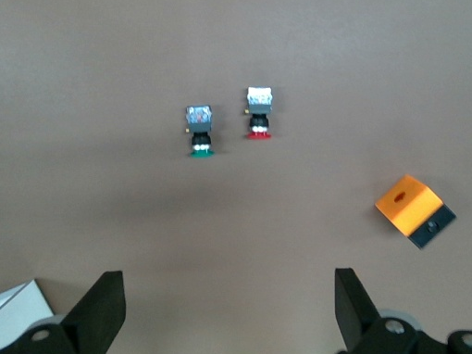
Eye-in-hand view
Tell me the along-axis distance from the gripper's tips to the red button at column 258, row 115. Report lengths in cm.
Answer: around 38.6 centimeters
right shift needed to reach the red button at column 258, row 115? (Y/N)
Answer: Y
